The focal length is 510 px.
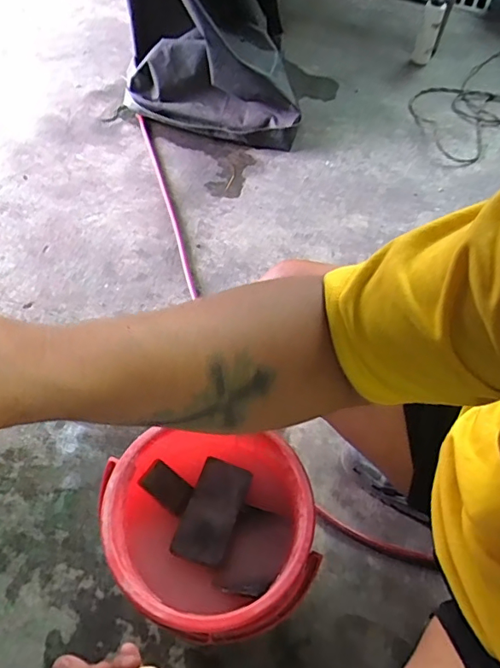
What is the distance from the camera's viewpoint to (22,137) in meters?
1.402

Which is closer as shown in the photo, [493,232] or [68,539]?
[493,232]

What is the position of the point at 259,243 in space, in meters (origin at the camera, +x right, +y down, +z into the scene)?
(0.023, -0.211, 1.171)

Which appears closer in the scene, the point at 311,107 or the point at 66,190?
the point at 66,190

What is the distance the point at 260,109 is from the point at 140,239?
52.4 centimetres

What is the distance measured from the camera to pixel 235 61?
1282mm

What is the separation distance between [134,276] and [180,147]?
0.480 metres

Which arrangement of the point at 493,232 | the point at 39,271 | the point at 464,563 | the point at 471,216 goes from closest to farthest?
the point at 493,232 → the point at 471,216 → the point at 464,563 → the point at 39,271

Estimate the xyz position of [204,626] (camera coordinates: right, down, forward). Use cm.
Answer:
(-4.7, 30.4, 52.5)

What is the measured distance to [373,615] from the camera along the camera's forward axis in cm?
74.3

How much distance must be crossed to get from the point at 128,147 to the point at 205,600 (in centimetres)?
116.0

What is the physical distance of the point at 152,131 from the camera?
4.639 feet

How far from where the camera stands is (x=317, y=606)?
2.456 ft

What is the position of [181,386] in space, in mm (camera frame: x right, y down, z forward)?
(-37, 28, 271)

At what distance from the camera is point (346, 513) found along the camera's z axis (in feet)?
2.709

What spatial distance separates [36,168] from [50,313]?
50.4 centimetres

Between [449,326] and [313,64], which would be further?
[313,64]

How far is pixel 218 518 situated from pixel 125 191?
2.956 feet

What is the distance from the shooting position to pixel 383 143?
4.621ft

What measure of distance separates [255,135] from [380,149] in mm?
350

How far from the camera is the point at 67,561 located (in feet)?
2.523

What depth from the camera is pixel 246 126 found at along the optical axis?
4.509 ft

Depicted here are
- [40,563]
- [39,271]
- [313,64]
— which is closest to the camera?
[40,563]
